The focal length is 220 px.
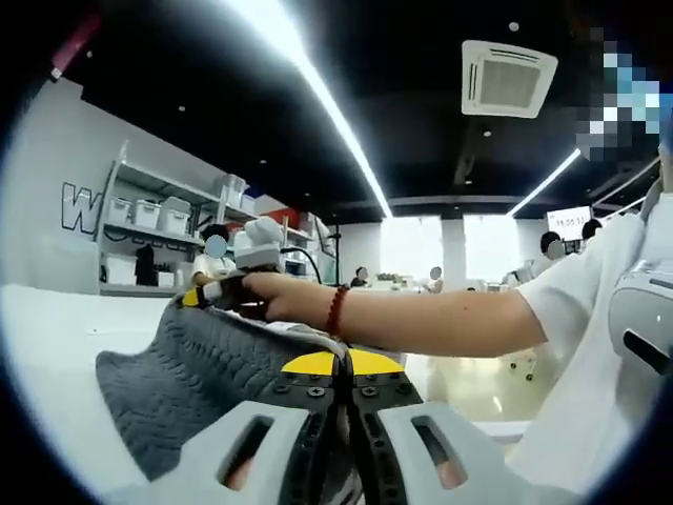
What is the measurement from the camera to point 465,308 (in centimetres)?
20.7

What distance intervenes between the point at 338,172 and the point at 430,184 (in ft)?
5.94

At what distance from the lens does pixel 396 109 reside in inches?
81.86

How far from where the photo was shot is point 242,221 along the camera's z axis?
3.27 meters

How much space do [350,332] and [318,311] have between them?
1.76 inches

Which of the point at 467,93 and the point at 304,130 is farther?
the point at 304,130

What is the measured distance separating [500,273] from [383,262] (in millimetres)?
3009

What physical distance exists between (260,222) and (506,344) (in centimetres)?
35.4

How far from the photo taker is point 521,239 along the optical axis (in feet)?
14.24

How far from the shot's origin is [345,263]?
215.02 inches

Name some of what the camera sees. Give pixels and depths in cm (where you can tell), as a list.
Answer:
- white sleeve (585,315)
- square vent (508,75)
- red bracelet (332,309)
- bare forearm (442,320): 20.9 cm

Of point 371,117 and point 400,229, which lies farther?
point 400,229

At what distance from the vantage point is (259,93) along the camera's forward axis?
69.51 inches

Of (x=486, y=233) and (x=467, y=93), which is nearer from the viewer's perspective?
(x=467, y=93)

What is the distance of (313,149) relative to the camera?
2.94 metres

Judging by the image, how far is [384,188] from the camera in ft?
13.78

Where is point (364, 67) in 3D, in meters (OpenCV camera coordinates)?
(0.223, -1.690, 1.518)

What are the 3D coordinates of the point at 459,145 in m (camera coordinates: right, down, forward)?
(1.667, -1.488, 2.541)
